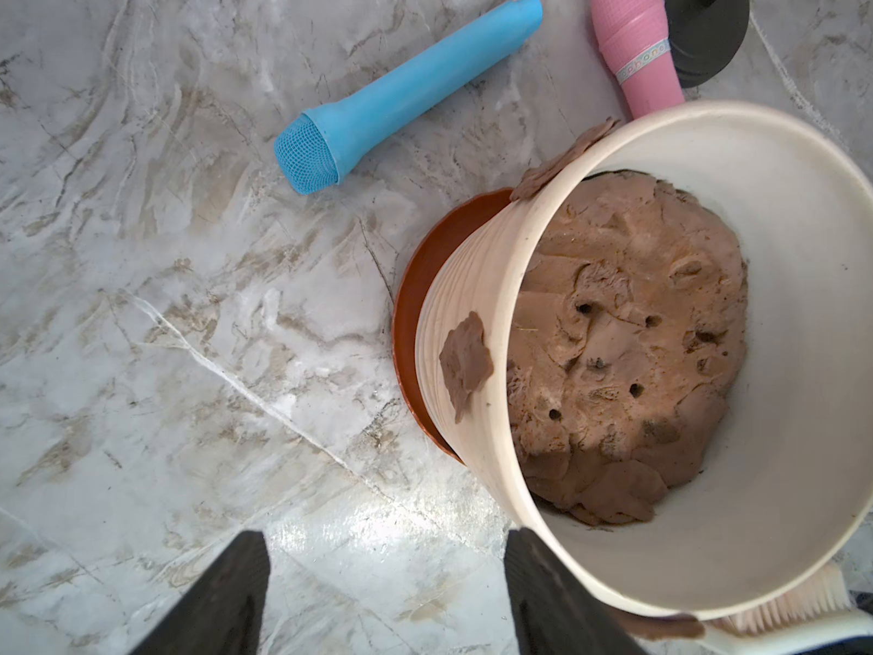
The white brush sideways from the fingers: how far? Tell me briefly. Roughly 0.202 m right for the white brush.
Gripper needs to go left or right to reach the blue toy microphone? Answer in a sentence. That's left.
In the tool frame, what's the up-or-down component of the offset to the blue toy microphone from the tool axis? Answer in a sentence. Jog 0.093 m up.
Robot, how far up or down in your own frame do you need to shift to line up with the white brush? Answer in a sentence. The white brush is 0.100 m down.
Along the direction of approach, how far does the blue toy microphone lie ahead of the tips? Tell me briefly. Roughly 0.219 m ahead of the tips.
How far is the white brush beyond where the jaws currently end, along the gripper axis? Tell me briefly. Around 0.037 m to go.
